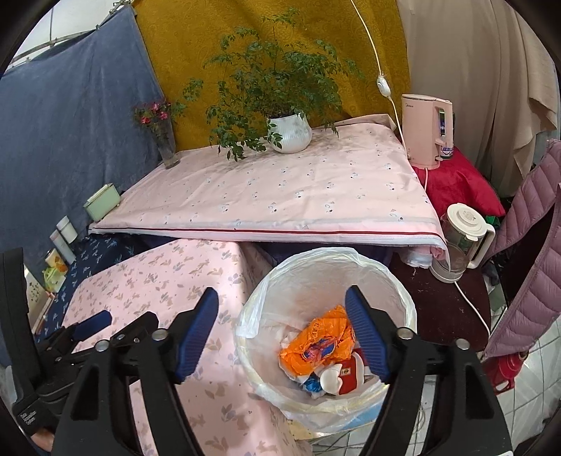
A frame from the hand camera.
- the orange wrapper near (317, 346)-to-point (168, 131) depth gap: 24.9 inches
